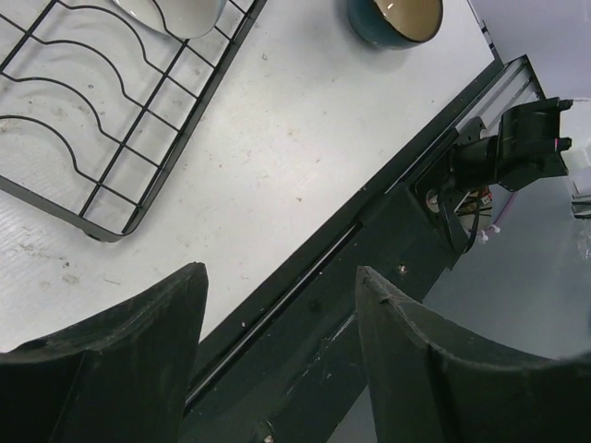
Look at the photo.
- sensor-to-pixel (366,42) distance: 0.495 m
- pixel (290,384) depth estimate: 0.387 m
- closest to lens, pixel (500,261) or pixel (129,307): pixel (129,307)
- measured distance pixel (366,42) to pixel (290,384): 0.406 m
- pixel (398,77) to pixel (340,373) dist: 0.373 m
